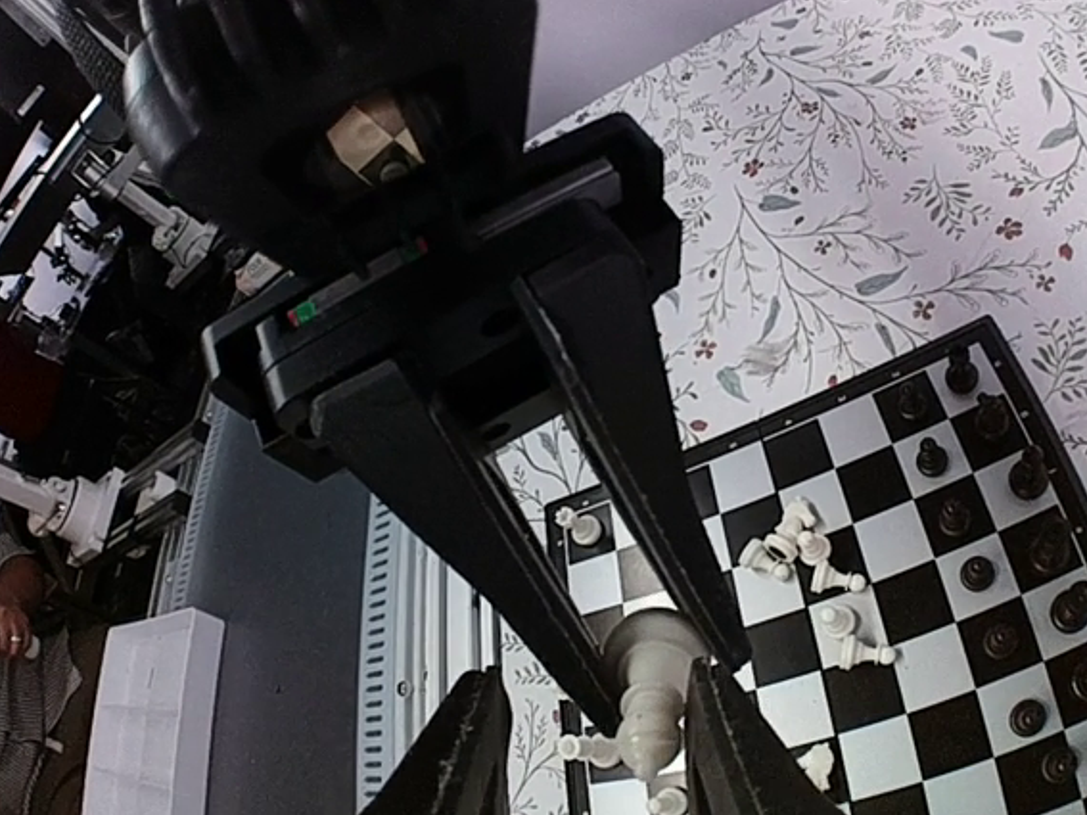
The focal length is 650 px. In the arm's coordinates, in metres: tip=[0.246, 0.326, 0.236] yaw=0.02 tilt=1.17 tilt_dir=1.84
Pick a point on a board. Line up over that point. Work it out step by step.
Board: pixel (923, 743)
Spot straight below the gripper: (619, 699)
Gap right in the picture ≈ 0.035 m
Gap up in the picture ≈ -0.011 m
Picture right, in the arm's axes = (cos(yaw), sin(yaw)) = (cos(0.02), sin(0.02)) = (1.000, 0.020)
Picture up, in the arm's axes = (-sin(yaw), cos(yaw)) = (-0.020, 1.000)
Move = gap right * picture right + gap up * picture up = 0.035 * (1.000, 0.020) + (-0.011) * (-0.020, 1.000) = (0.035, -0.010) m
Goal = tip + move = (0.246, 0.326) + (0.035, -0.010) = (0.281, 0.316) m
Distance to move = sqrt(0.035^2 + (-0.010)^2) = 0.036 m
Lined up before moving (within 0.02 m)? 0.036 >= 0.02, so no
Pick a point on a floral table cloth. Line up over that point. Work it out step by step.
Floral table cloth: pixel (946, 139)
Spot straight below the gripper: (619, 699)
Gap right in the picture ≈ 0.163 m
Gap up in the picture ≈ 0.342 m
Picture right, in the arm's axes = (cos(yaw), sin(yaw)) = (cos(0.02), sin(0.02)) = (1.000, 0.020)
Picture up, in the arm's axes = (-sin(yaw), cos(yaw)) = (-0.020, 1.000)
Move = gap right * picture right + gap up * picture up = 0.163 * (1.000, 0.020) + 0.342 * (-0.020, 1.000) = (0.156, 0.345) m
Goal = tip + move = (0.246, 0.326) + (0.156, 0.345) = (0.402, 0.671) m
Distance to move = sqrt(0.156^2 + 0.345^2) = 0.379 m
Lined up before moving (within 0.02 m)? 0.379 >= 0.02, so no
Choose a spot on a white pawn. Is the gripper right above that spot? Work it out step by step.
White pawn: pixel (583, 526)
Spot straight below the gripper: (619, 699)
Gap right in the picture ≈ -0.123 m
Gap up in the picture ≈ 0.134 m
Picture right, in the arm's axes = (cos(yaw), sin(yaw)) = (cos(0.02), sin(0.02)) = (1.000, 0.020)
Picture up, in the arm's axes = (-sin(yaw), cos(yaw)) = (-0.020, 1.000)
Move = gap right * picture right + gap up * picture up = -0.123 * (1.000, 0.020) + 0.134 * (-0.020, 1.000) = (-0.126, 0.132) m
Goal = tip + move = (0.246, 0.326) + (-0.126, 0.132) = (0.120, 0.458) m
Distance to move = sqrt((-0.126)^2 + 0.132^2) = 0.182 m
Lined up (within 0.02 m)? 0.182 >= 0.02, so no
